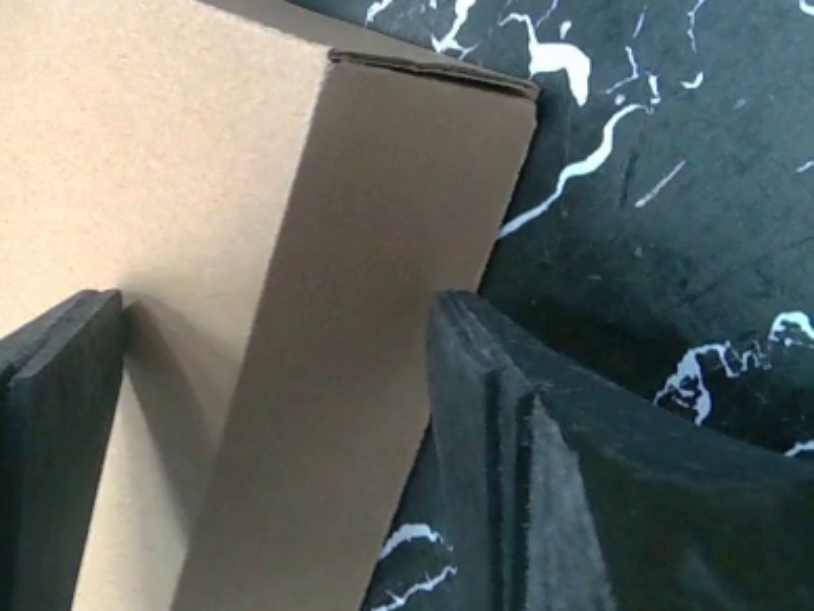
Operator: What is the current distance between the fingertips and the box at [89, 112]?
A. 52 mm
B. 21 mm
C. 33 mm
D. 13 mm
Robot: A
